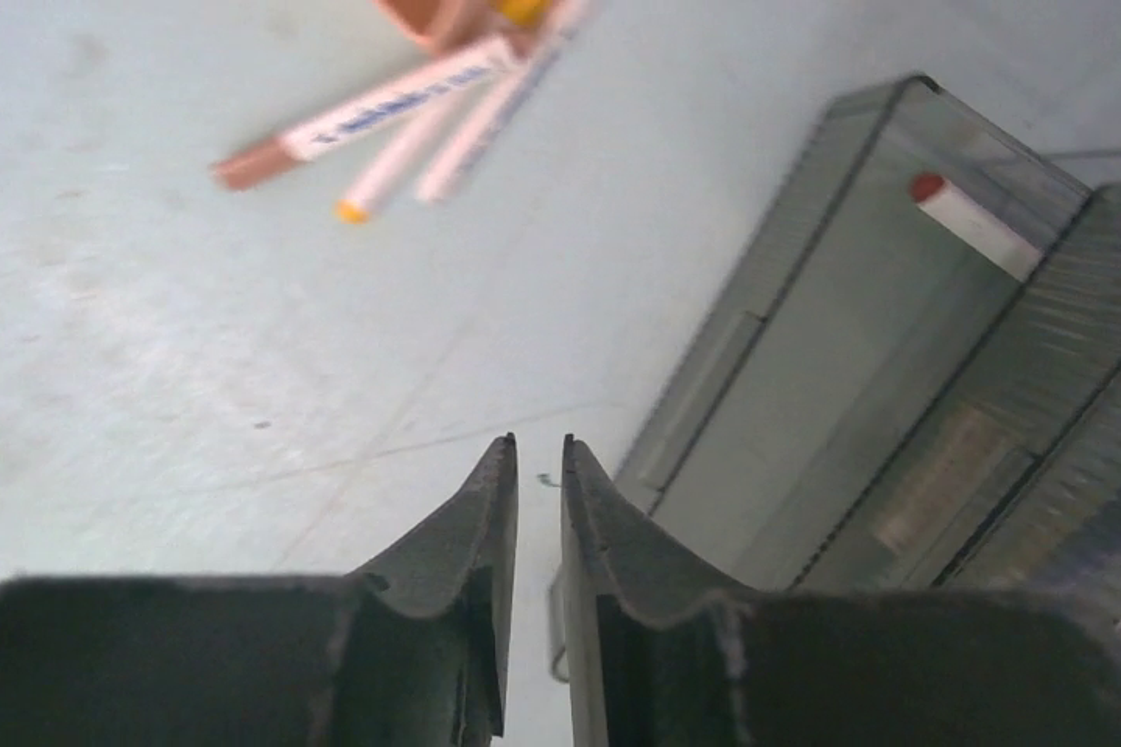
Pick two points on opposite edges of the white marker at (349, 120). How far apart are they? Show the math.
Real span: about 11.6 cm
Endpoints: (222, 178), (512, 47)
Span in the image = sqrt((512 - 222)^2 + (178 - 47)^2) = 318 px
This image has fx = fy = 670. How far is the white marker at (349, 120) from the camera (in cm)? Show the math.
Distance from the camera = focal length * real span / span in the image = 670 * 11.6 / 318 = 24.4 cm
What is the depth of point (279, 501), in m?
0.292
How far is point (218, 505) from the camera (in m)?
0.291
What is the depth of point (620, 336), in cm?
27.7
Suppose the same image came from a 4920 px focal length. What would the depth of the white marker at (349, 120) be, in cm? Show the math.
Distance from the camera = focal length * real span / span in the image = 4920 * 11.6 / 318 = 179.5 cm
